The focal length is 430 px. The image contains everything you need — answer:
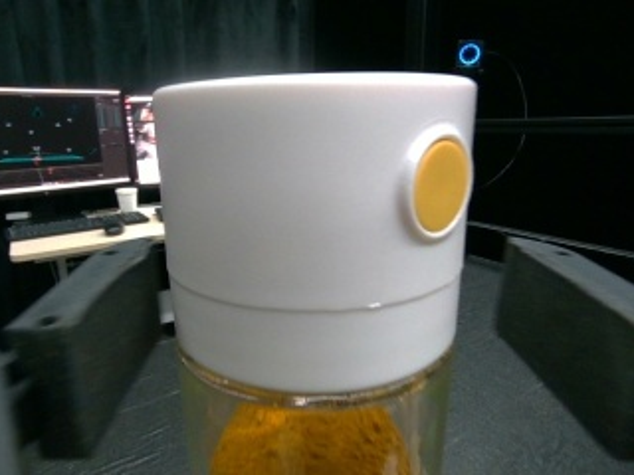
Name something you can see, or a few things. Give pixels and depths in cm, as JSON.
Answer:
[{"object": "desk", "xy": [76, 242], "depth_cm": 111.4}, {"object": "jar", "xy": [312, 226], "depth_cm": 6.1}]

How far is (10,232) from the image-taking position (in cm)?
116.5

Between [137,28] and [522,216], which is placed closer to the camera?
[522,216]

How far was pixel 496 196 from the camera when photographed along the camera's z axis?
3.969 ft

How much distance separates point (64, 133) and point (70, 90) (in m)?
0.136

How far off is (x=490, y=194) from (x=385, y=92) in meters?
1.259

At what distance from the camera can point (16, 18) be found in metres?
1.330

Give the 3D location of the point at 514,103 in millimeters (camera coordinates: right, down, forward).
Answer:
(513, -350, 1162)

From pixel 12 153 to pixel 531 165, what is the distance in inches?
57.18

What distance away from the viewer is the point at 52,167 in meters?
1.291

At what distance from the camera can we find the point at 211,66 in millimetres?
1662

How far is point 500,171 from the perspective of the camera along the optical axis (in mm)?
1192

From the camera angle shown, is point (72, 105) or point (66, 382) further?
point (72, 105)

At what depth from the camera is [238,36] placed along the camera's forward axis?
5.558 ft

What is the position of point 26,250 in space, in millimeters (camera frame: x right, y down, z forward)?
(-744, 33, 1045)

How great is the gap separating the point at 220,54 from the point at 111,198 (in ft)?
2.332

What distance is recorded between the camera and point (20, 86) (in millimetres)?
1207

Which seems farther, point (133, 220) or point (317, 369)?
point (133, 220)
